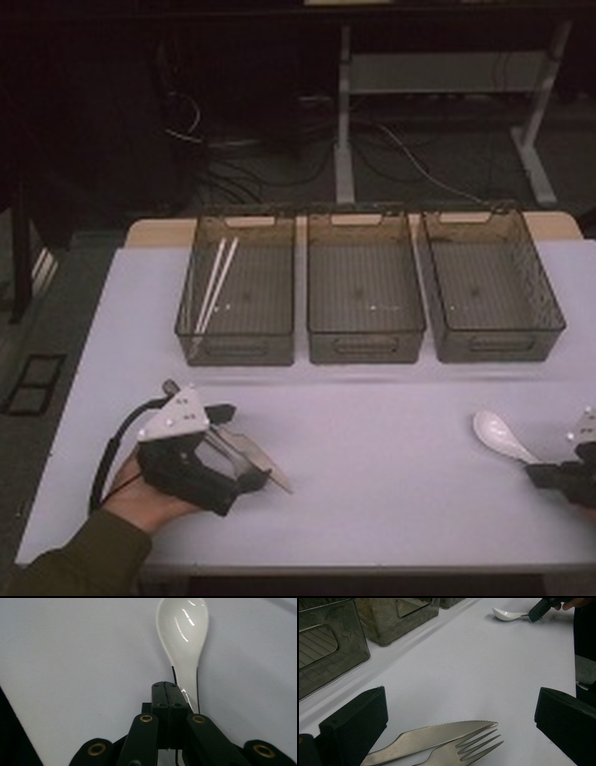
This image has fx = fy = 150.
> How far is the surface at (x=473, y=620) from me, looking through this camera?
0.313 m
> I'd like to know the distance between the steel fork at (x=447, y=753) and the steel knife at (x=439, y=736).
0.018 m
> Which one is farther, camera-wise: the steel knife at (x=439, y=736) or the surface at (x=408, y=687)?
the surface at (x=408, y=687)
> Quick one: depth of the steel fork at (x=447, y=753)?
0.136 m
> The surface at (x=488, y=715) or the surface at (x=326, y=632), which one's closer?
the surface at (x=488, y=715)
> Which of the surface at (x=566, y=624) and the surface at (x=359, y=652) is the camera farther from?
the surface at (x=566, y=624)
